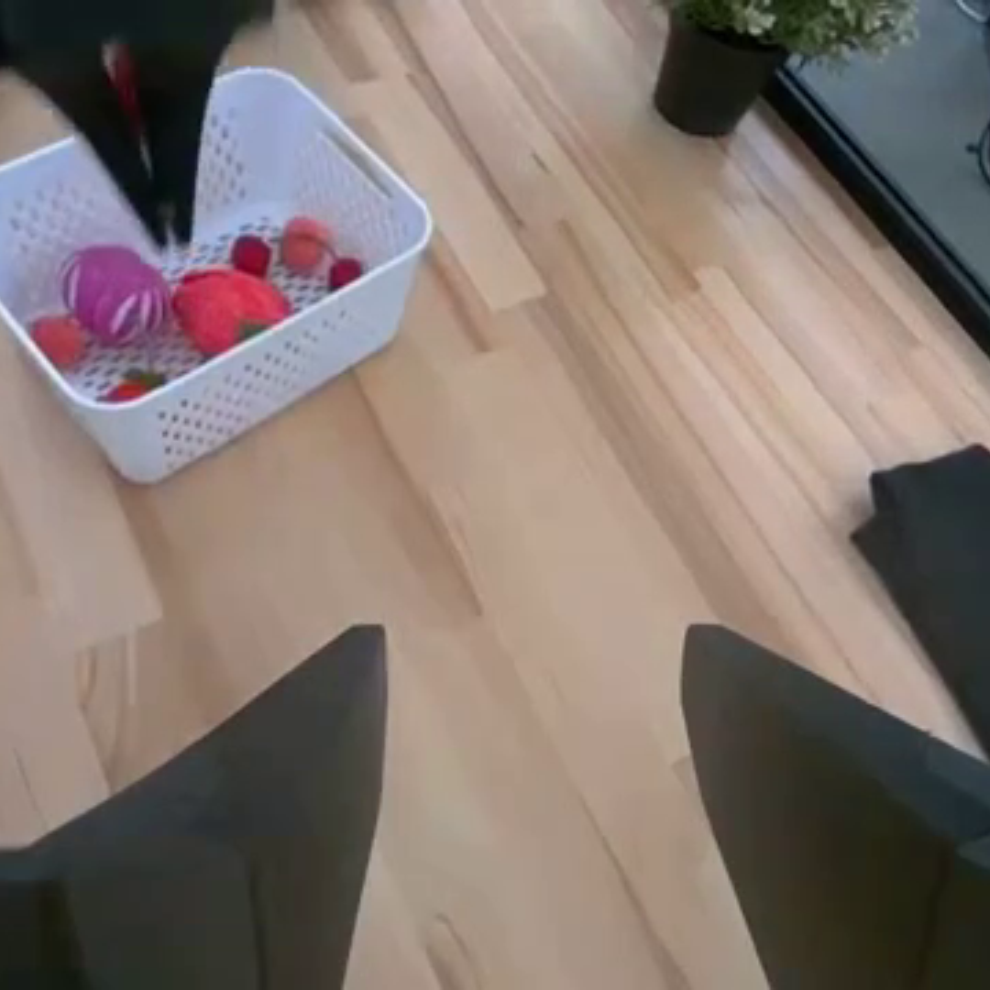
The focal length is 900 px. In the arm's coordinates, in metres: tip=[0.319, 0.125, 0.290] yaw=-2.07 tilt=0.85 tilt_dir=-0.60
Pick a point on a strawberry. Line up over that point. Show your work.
Strawberry: at (254, 257)
Going straight down, the gripper lands at: (409, 875)
Gap right in the picture ~ -0.099 m
Gap up in the picture ~ 0.315 m
Picture right, in the arm's axes = (cos(yaw), sin(yaw)) = (cos(-2.07), sin(-2.07)) = (-0.479, -0.878)
Picture up, in the arm's axes = (-sin(yaw), cos(yaw)) = (0.878, -0.479)
Move = gap right * picture right + gap up * picture up = -0.099 * (-0.479, -0.878) + 0.315 * (0.878, -0.479) = (0.324, -0.064) m
Goal = tip + move = (0.319, 0.125) + (0.324, -0.064) = (0.643, 0.061) m
Length of the move = sqrt(0.324**2 + (-0.064)**2) = 0.330 m
Already lined up (within 0.02 m)? 0.330 >= 0.02, so no
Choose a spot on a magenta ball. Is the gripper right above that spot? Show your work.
Magenta ball: at (114, 287)
Going straight down, the gripper lands at: (409, 875)
Gap right in the picture ~ -0.157 m
Gap up in the picture ~ 0.259 m
Picture right, in the arm's axes = (cos(yaw), sin(yaw)) = (cos(-2.07), sin(-2.07)) = (-0.479, -0.878)
Picture up, in the arm's axes = (-sin(yaw), cos(yaw)) = (0.878, -0.479)
Move = gap right * picture right + gap up * picture up = -0.157 * (-0.479, -0.878) + 0.259 * (0.878, -0.479) = (0.303, 0.014) m
Goal = tip + move = (0.319, 0.125) + (0.303, 0.014) = (0.622, 0.139) m
Length of the move = sqrt(0.303**2 + 0.014**2) = 0.303 m
Lined up (within 0.02 m)? 0.303 >= 0.02, so no
